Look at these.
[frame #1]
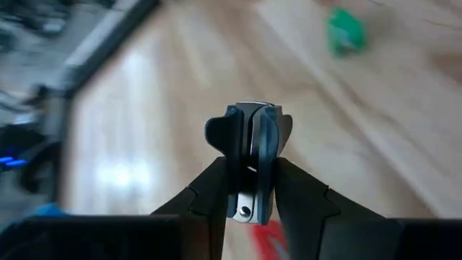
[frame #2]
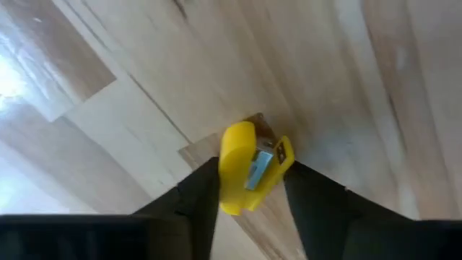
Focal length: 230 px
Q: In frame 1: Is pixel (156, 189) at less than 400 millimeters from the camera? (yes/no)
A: yes
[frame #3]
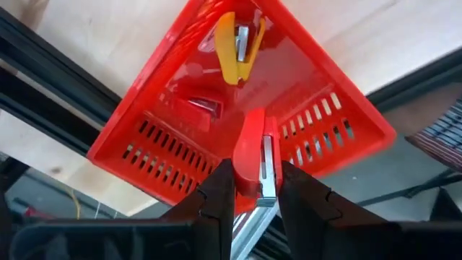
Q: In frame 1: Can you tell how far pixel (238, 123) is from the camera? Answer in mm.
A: 96 millimeters
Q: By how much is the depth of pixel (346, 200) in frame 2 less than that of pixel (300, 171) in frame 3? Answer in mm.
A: 22 millimeters
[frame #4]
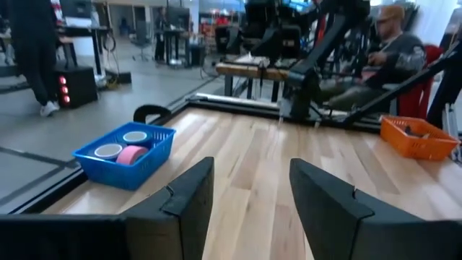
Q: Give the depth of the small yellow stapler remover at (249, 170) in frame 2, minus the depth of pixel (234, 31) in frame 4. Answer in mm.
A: -411 millimeters
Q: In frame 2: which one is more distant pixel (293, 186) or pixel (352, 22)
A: pixel (293, 186)
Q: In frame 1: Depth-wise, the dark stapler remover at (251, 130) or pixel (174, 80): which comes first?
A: the dark stapler remover at (251, 130)
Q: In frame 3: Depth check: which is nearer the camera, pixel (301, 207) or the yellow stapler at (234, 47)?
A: pixel (301, 207)
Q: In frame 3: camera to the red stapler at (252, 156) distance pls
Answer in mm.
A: 95 millimeters
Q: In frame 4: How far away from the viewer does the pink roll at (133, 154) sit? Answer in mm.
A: 372 millimeters
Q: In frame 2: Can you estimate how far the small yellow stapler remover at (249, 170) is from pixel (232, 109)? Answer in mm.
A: 24 millimeters
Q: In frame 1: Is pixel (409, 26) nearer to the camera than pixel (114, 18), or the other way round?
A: pixel (409, 26)
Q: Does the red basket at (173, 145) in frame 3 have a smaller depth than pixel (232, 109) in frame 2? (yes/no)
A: no
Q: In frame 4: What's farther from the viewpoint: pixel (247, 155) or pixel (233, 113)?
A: pixel (233, 113)
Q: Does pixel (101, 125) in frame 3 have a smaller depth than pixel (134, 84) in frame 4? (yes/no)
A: yes
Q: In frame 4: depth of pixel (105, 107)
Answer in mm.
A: 3128 millimeters
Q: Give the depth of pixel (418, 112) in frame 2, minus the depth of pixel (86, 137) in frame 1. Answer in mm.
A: -322 millimeters
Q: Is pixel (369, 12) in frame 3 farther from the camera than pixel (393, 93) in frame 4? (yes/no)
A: no
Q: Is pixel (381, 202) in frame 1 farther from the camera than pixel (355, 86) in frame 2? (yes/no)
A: yes
